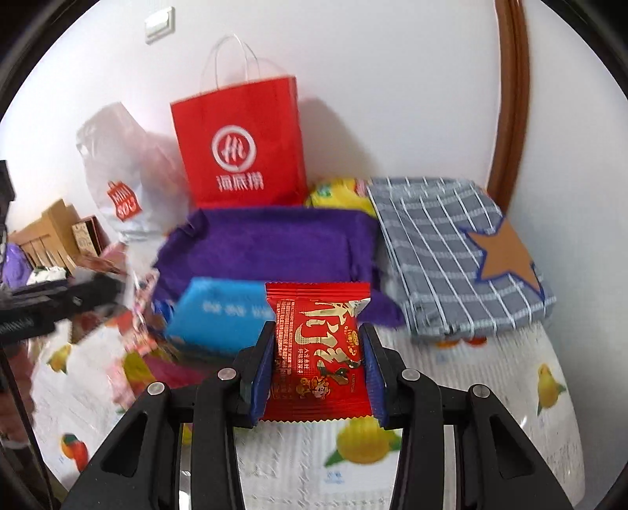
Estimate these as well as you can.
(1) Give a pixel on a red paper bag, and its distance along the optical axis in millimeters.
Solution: column 240, row 153, 373 mm
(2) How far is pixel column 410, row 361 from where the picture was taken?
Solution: The depth is 239 mm.
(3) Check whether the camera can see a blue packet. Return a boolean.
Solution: True
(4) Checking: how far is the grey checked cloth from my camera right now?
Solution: Maybe 336 mm.
